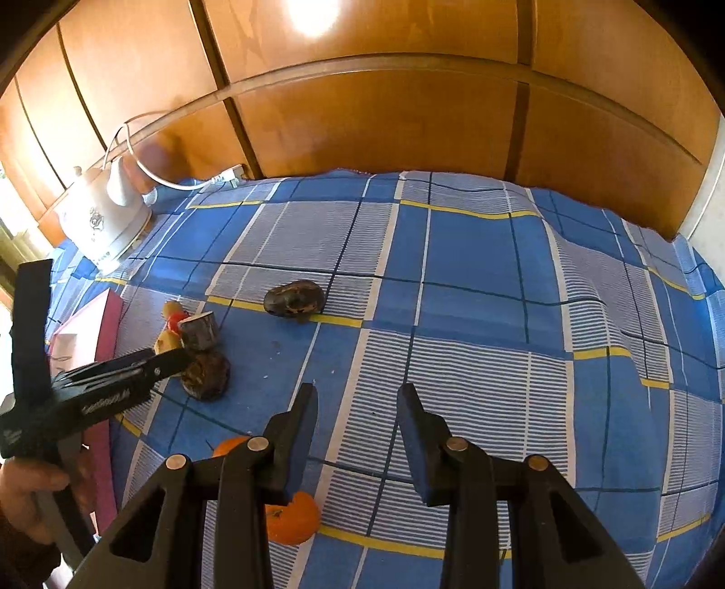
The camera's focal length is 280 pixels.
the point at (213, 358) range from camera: 201 mm
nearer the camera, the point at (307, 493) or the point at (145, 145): The point at (307, 493)
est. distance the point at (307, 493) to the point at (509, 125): 425 mm
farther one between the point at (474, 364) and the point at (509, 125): The point at (509, 125)
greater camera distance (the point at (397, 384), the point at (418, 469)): The point at (397, 384)
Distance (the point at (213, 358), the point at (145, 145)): 483 mm
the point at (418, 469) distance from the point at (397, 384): 117 mm
